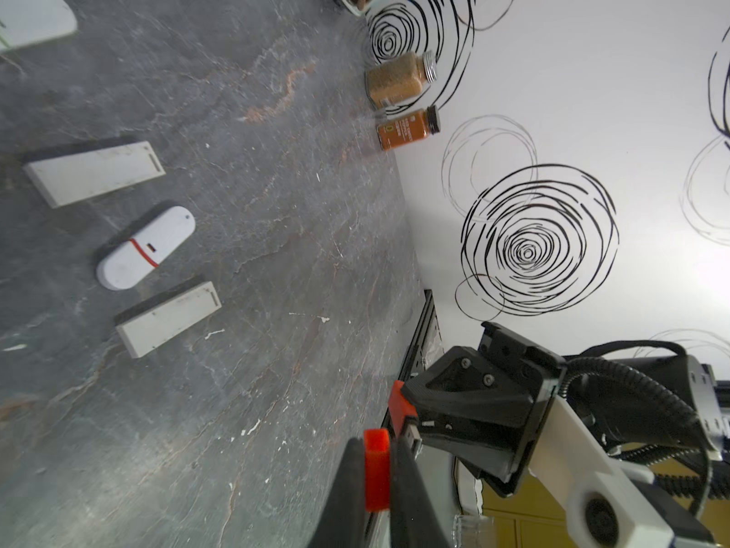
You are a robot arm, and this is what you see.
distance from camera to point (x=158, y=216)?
It's roughly 18.2 cm from the lens.
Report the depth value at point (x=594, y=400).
Roughly 22.8 cm.
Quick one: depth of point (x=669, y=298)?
It's 62.0 cm away.
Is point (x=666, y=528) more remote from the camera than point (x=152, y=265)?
No
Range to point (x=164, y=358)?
Around 17.8 cm.
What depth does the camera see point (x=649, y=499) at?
14.2 cm, roughly.
